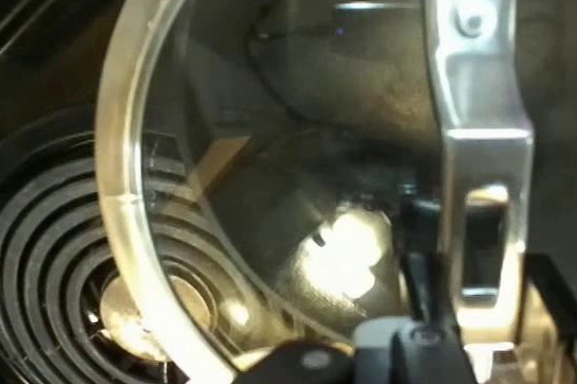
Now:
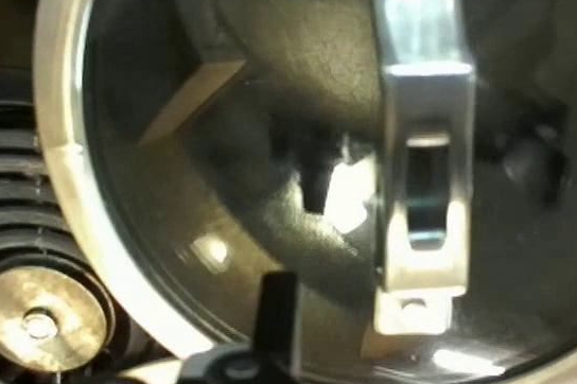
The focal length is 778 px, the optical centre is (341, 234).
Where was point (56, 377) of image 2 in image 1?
[163, 366]
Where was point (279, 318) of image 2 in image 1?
moved
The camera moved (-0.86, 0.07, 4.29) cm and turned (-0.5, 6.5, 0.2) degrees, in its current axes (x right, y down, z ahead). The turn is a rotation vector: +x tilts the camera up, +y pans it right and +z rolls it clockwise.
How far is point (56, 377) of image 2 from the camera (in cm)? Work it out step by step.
In image 1: (163, 366)
Lens distortion: small
Corrected for the turn = (163, 366) rotated by (0.5, -6.5, -0.2) degrees = (68, 364)
Disparity in y = 364 - 377 = -13 px
Pixels from centre = 364 - 234 = 130 px
Depth = (focal length × move down - pixels from centre × move ahead) / disparity = (778 × 0.07 - 130 × 4.29) / (-13) = (54.46 - 557.7) / (-13) = -503.24 / (-13) = 38.7 cm
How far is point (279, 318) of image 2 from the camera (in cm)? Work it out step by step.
In image 1: it moved, so can't triangulate
Depth ≈ 13.8 cm
